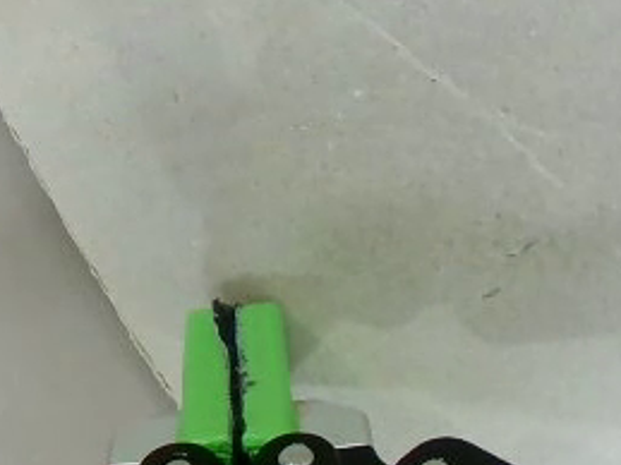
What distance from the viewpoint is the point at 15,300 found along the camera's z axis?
22.2 centimetres

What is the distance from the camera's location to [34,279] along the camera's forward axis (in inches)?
8.66

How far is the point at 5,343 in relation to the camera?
0.747 feet

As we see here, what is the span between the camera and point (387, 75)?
0.413 ft

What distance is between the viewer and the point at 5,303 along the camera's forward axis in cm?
22.2
